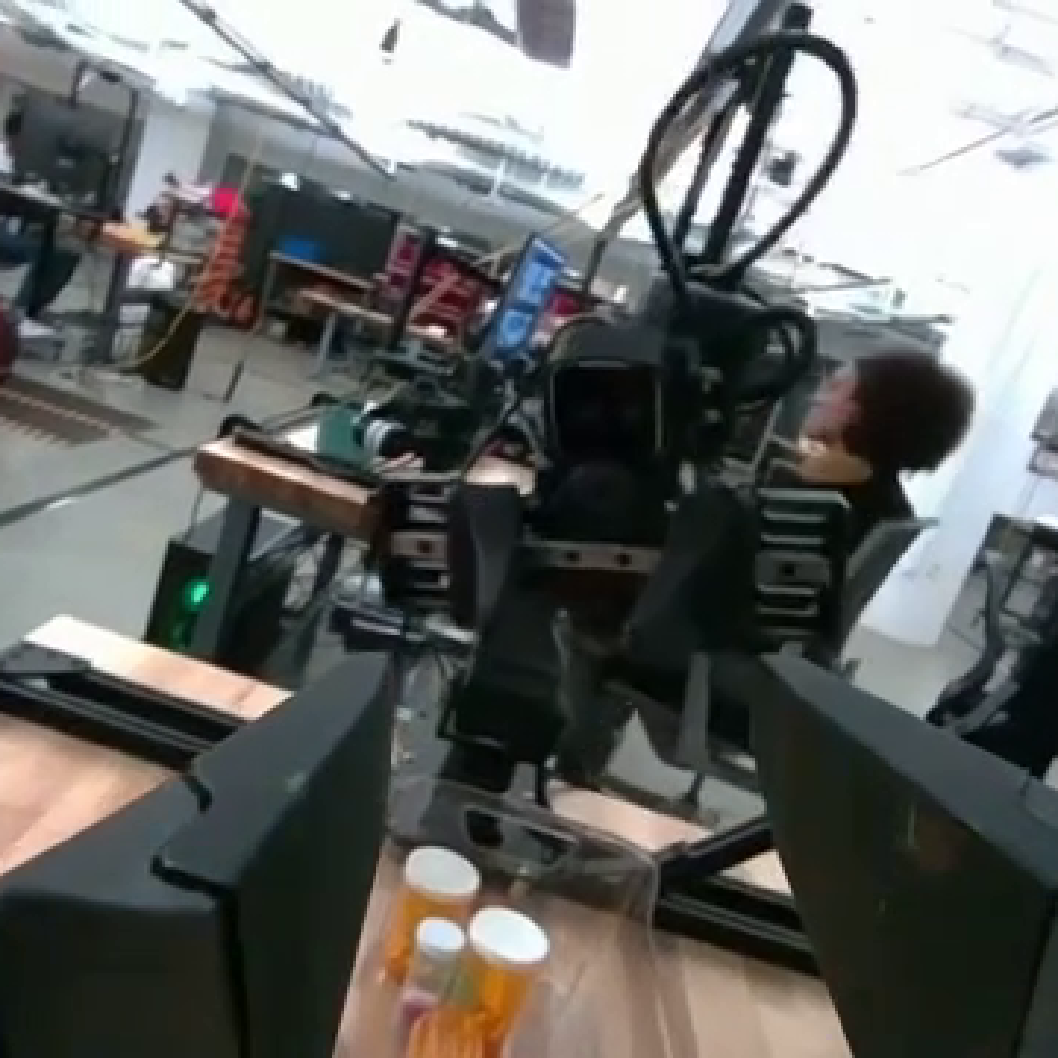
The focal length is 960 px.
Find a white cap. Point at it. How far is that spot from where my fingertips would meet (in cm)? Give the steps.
Where the fingertips would meet: pixel (590, 702), depth ≈ 11.0 cm
White cap: pixel (506, 936), depth ≈ 53.7 cm
Ahead = object depth - fingertip depth = 53.7 - 11.0 = 42.7 cm
Right of the fingertips ≈ -0.8 cm
Down from the fingertips ≈ 20.7 cm
Straight-line distance = √(ahead² + right² + down²) = √(42.7² + (-0.8)² + 20.7²) = 47.5 cm
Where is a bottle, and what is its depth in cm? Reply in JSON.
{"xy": [442, 941], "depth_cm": 52.4}
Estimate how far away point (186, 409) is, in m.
5.718
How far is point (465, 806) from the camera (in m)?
0.615
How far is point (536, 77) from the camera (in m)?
5.060
